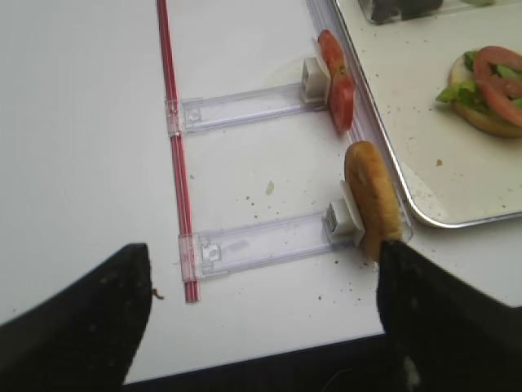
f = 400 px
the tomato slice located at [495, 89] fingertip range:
0.32 metres.
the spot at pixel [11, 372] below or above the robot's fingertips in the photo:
Below.
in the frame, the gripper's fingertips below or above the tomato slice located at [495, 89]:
Below.
